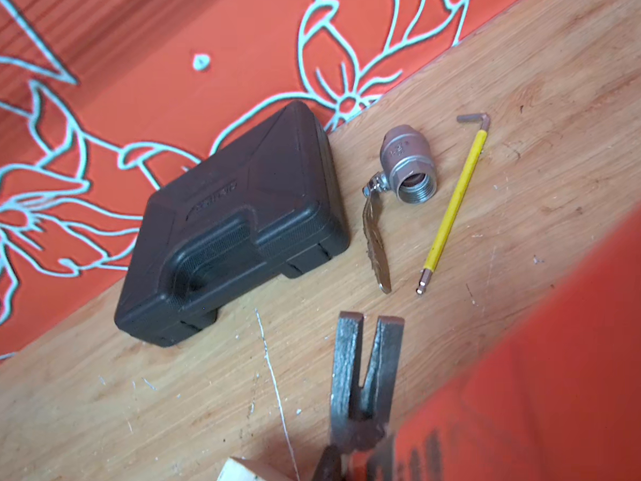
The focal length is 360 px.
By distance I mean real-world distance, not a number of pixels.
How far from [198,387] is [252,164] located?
0.21m

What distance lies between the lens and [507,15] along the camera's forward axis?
40.7cm

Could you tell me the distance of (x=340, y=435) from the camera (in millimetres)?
94

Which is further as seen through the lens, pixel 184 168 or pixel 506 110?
pixel 184 168

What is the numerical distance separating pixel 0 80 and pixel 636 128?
1.843 ft

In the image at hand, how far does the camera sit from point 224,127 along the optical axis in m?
0.46

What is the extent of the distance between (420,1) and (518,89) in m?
0.15

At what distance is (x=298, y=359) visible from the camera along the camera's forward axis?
0.31 m

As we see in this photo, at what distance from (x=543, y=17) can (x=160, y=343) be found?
0.52 meters

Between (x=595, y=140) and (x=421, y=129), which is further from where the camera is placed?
(x=421, y=129)

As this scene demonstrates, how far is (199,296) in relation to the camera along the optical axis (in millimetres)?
359

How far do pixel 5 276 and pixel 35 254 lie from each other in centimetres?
5.2

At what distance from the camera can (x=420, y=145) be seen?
308 mm

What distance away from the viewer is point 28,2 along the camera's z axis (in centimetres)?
37.0

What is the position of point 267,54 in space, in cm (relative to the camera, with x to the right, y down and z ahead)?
(-5.3, -18.7, 41.8)

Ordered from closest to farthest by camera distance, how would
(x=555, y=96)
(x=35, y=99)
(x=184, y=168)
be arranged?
(x=555, y=96) < (x=35, y=99) < (x=184, y=168)

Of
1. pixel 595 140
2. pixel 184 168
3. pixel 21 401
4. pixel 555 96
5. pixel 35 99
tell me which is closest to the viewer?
pixel 595 140

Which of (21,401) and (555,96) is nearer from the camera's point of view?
(555,96)

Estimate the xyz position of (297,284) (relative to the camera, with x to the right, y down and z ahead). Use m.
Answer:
(-0.019, 0.041, 0.356)

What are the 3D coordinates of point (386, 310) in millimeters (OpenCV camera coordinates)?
(54, 53, 283)

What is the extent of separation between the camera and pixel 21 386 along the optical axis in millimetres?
551

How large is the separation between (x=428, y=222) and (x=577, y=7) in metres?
0.28

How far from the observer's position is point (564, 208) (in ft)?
0.79
